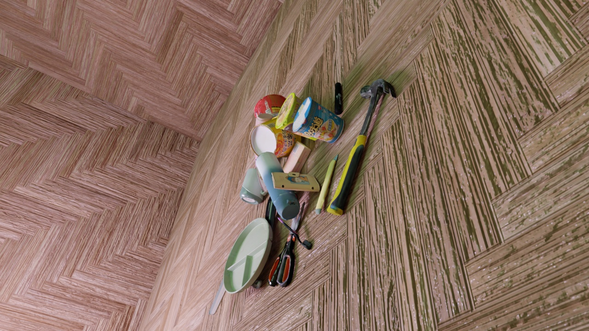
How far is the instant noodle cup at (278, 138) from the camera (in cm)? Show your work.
Edges: (250, 138), (301, 138)
True span parallel to the image plane ≈ 15.9 cm
Span in the image = 301 - 250 = 51 px
Focal length ≈ 420 px
Distance from the camera = focal length * true span / span in the image = 420 * 15.9 / 51 = 130.9 cm
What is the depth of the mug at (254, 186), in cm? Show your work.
Edges: (252, 167), (252, 204)
True span parallel to the image plane ≈ 12.6 cm
Span in the image = 204 - 167 = 37 px
Distance from the camera = focal length * true span / span in the image = 420 * 12.6 / 37 = 143.0 cm
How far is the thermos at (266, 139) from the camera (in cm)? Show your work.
Edges: (276, 117), (276, 162)
True span parallel to the image plane ≈ 15.5 cm
Span in the image = 162 - 117 = 45 px
Distance from the camera = focal length * true span / span in the image = 420 * 15.5 / 45 = 144.7 cm
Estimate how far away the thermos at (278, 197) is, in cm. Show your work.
Edges: (262, 153), (293, 218)
True span parallel to the image plane ≈ 19.4 cm
Span in the image = sqrt((293 - 262)^2 + (218 - 153)^2) = 72 px
Distance from the camera = focal length * true span / span in the image = 420 * 19.4 / 72 = 113.2 cm
